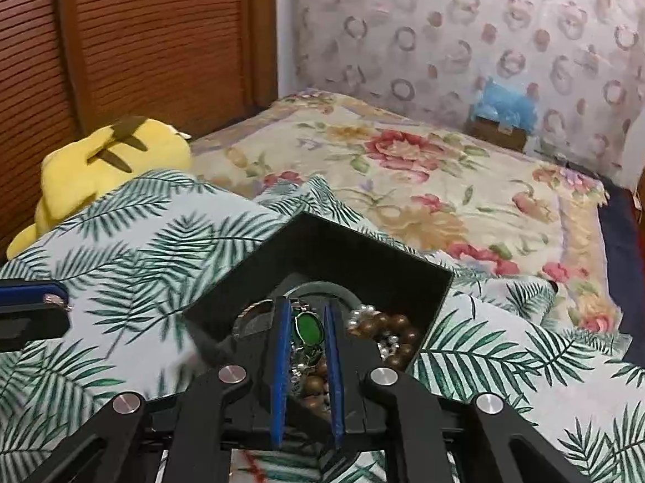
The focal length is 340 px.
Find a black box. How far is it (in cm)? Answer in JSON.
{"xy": [310, 249], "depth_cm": 27.4}
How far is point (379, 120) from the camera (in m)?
1.285
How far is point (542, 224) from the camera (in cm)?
79.1
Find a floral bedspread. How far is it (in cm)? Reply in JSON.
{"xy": [504, 212], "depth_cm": 83.7}
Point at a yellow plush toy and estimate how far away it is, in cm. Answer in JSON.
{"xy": [85, 169], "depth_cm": 57.0}
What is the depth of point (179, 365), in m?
0.222
